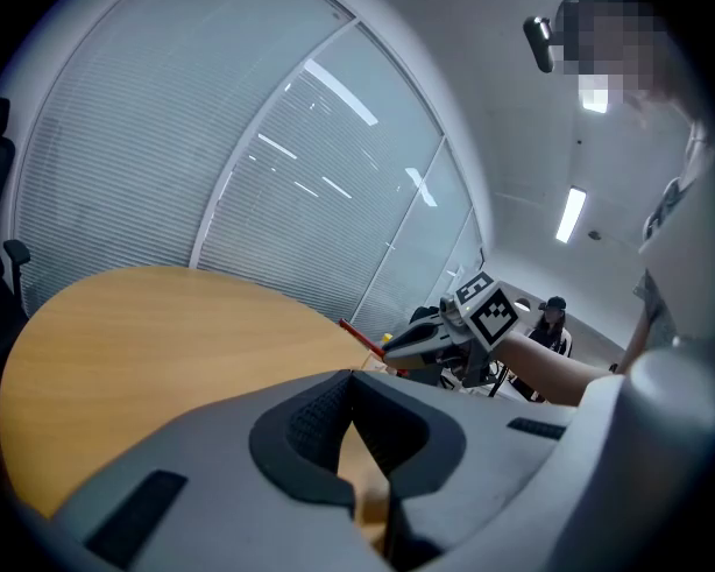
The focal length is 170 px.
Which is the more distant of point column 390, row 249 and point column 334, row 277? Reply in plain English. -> Of point column 390, row 249 and point column 334, row 277, the one with the larger depth is point column 390, row 249.
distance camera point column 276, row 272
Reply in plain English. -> The z-distance from the camera to point column 276, row 272 is 86.2 centimeters.
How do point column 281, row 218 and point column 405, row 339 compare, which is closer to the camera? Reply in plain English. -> Out of point column 281, row 218 and point column 405, row 339, closest to the camera is point column 405, row 339.
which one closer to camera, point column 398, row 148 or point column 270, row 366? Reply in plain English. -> Comparing point column 398, row 148 and point column 270, row 366, the smaller distance from the camera belongs to point column 270, row 366.
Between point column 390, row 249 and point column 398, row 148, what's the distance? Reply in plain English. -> Straight-line distance, point column 390, row 249 to point column 398, row 148: 70.8 centimeters.
